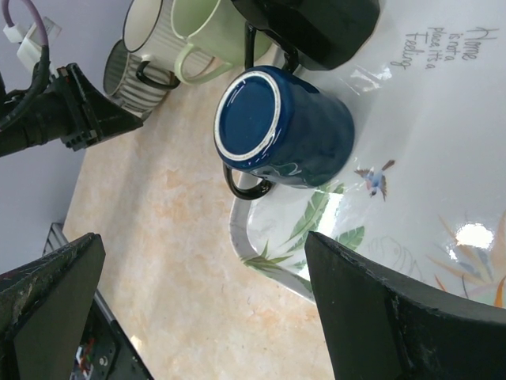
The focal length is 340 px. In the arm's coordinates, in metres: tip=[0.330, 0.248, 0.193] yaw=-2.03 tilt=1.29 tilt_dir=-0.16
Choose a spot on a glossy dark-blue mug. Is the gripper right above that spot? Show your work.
Glossy dark-blue mug: pixel (283, 123)
Where the gripper would land: (366, 264)
Offset right in the picture: about -0.009 m
Offset up in the picture: about 0.090 m
Picture right, in the arm's axes = (cos(yaw), sin(yaw)) = (cos(-2.03), sin(-2.03)) = (-0.443, -0.896)
Picture up, in the arm's axes = (-sin(yaw), cos(yaw)) = (0.896, -0.443)
Move = offset right * picture right + offset up * picture up = -0.009 * (-0.443, -0.896) + 0.090 * (0.896, -0.443) = (0.085, -0.032) m
New position = tip + move = (0.330, 0.248) + (0.085, -0.032) = (0.415, 0.216) m
Distance to move = sqrt(0.085^2 + (-0.032)^2) = 0.091 m
Lined up (within 0.02 m)? 0.091 >= 0.02, so no
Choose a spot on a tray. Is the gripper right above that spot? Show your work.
Tray: pixel (439, 86)
Where the gripper would land: (366, 264)
Offset right in the picture: about 0.073 m
Offset up in the picture: about 0.120 m
Picture right, in the arm's axes = (cos(yaw), sin(yaw)) = (cos(-2.03), sin(-2.03)) = (-0.443, -0.896)
Picture up, in the arm's axes = (-sin(yaw), cos(yaw)) = (0.896, -0.443)
Move = offset right * picture right + offset up * picture up = 0.073 * (-0.443, -0.896) + 0.120 * (0.896, -0.443) = (0.075, -0.119) m
New position = tip + move = (0.330, 0.248) + (0.075, -0.119) = (0.405, 0.129) m
Distance to move = sqrt(0.075^2 + (-0.119)^2) = 0.141 m
Lined up (within 0.02 m)? 0.141 >= 0.02, so no
